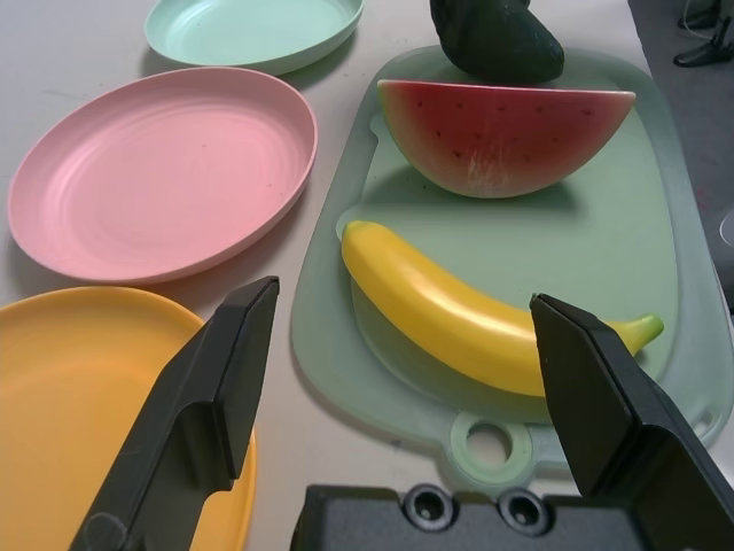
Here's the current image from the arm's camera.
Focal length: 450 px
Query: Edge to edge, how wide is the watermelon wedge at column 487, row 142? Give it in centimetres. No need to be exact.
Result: About 6cm
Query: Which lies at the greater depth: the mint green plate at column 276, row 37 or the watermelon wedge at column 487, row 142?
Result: The mint green plate
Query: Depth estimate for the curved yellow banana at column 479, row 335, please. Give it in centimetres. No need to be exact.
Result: About 20cm
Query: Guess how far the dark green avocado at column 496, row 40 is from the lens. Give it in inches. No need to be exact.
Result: About 12in
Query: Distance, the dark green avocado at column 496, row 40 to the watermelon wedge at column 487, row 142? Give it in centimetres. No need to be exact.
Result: About 12cm
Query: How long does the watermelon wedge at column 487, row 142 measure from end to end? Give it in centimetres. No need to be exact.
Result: About 11cm
